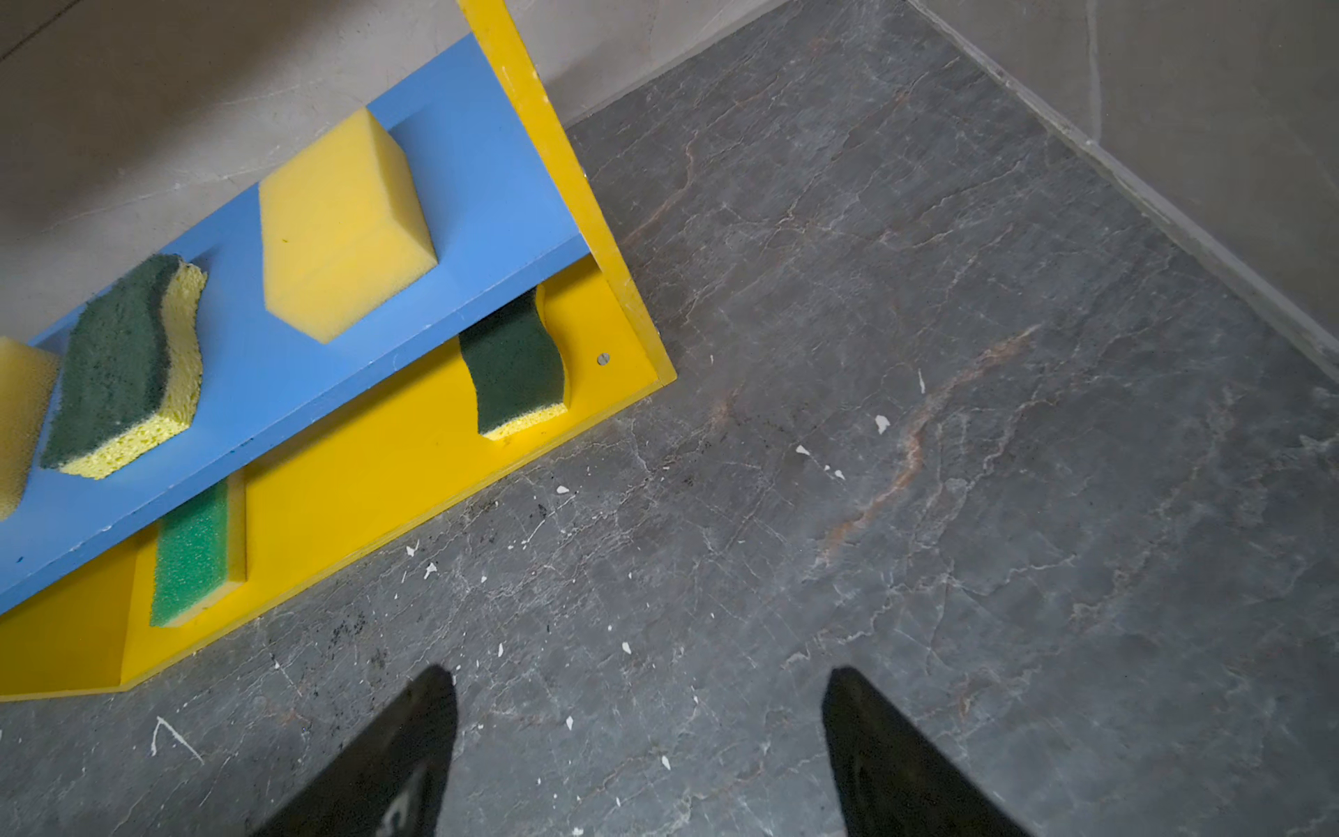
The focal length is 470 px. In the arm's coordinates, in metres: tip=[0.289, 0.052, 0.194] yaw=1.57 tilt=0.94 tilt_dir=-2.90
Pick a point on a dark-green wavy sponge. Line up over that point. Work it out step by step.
Dark-green wavy sponge: at (515, 363)
Where the gripper would land: (740, 663)
Gap right in the picture ≈ -0.136 m
Gap up in the picture ≈ 0.180 m
Picture right, in the arm's axes = (cos(yaw), sin(yaw)) = (cos(1.57), sin(1.57)) = (0.001, 1.000)
Picture up, in the arm's axes = (-sin(yaw), cos(yaw)) = (-1.000, 0.001)
Move = gap right · picture right + gap up · picture up = -0.136 · (0.001, 1.000) + 0.180 · (-1.000, 0.001) = (-0.180, -0.136) m
Goal = tip + move = (0.289, 0.052) + (-0.180, -0.136) = (0.109, -0.084) m
Distance to move = √((-0.180)² + (-0.136)²) = 0.226 m
Lined up to begin with (within 0.02 m)? 0.226 ≥ 0.02, so no
